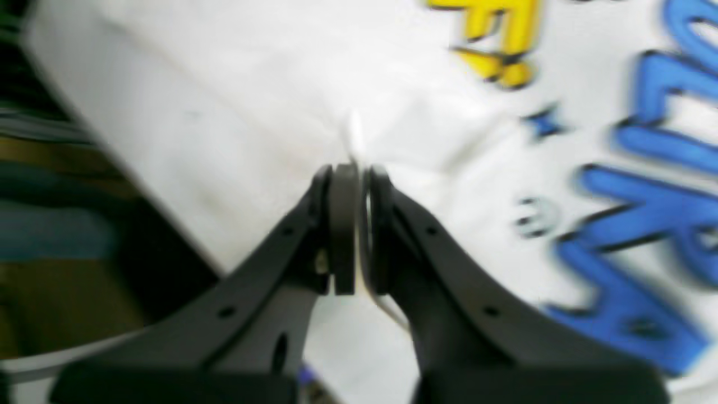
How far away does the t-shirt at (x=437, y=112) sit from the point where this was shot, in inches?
7.8 in.
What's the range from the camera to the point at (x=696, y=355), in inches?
5.5 in.
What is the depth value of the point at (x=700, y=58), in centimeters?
14.5 cm.
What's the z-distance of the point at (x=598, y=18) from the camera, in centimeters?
16.4 cm.
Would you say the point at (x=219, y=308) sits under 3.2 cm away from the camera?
No.
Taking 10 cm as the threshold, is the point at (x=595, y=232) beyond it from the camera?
Yes.
